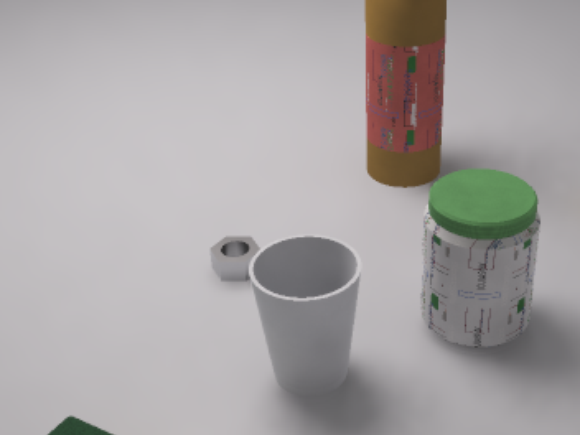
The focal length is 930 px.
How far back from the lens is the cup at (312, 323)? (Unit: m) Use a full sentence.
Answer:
The camera sees the cup at (312, 323) at a depth of 0.636 metres.
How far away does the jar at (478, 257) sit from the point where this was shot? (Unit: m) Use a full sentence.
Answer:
From where the picture was taken, the jar at (478, 257) is about 0.664 metres away.
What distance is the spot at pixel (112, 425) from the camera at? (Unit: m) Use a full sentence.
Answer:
The distance between the camera and the spot at pixel (112, 425) comes out to 0.673 metres.
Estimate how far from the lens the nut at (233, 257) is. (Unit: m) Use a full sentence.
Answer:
Along the camera's viewing axis, the nut at (233, 257) is 0.803 metres out.
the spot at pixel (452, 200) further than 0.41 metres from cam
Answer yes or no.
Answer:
yes
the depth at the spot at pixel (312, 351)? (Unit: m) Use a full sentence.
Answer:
The spot at pixel (312, 351) lies at roughly 0.654 metres from the camera.
